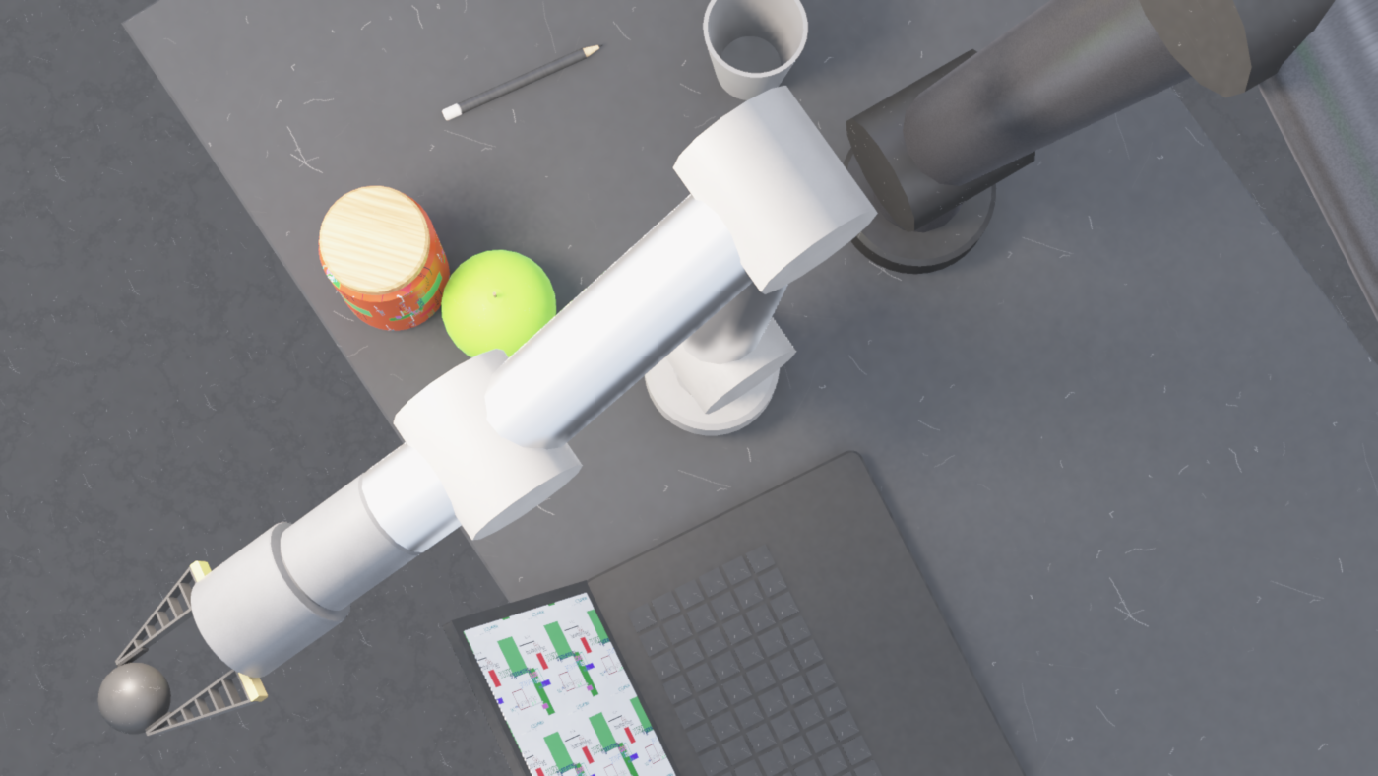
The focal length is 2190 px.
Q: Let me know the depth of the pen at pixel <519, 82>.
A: Around 164 centimeters.
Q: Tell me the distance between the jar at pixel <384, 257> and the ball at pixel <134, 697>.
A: Around 35 centimeters.
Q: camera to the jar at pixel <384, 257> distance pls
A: Around 149 centimeters.
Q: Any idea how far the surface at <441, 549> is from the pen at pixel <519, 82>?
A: Around 96 centimeters.
